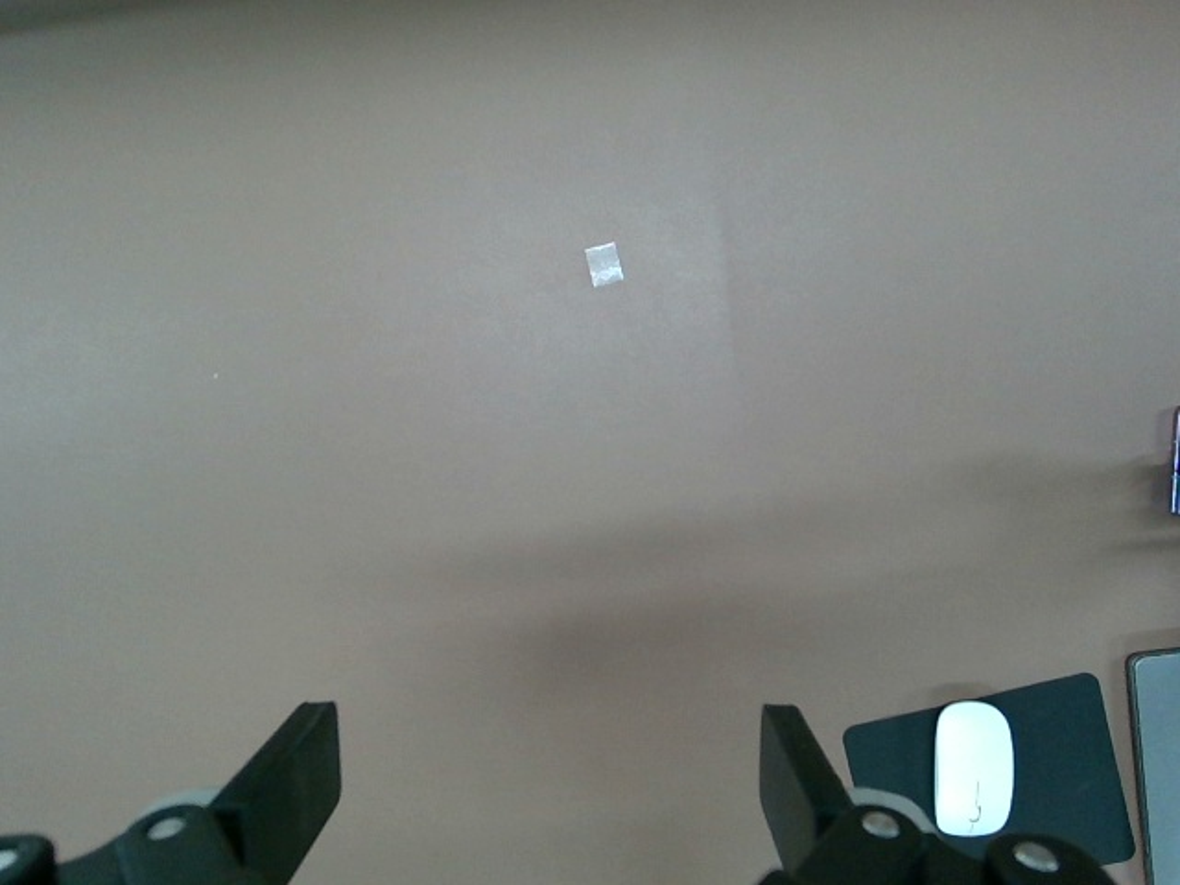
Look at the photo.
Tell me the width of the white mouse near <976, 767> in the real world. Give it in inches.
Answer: It measures about 2.3 in.
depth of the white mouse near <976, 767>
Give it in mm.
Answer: About 552 mm.
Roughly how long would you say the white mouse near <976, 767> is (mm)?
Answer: I'd guess 108 mm.
